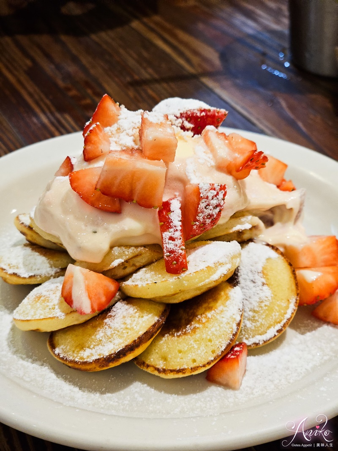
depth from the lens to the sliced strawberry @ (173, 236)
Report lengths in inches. About 10 inches.
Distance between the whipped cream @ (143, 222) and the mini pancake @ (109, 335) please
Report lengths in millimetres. About 51 millimetres.
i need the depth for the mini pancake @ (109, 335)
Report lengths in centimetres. About 26 centimetres.
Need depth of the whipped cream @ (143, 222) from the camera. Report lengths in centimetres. About 27 centimetres.
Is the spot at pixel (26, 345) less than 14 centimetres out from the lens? No.
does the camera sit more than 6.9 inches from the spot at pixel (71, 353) Yes.
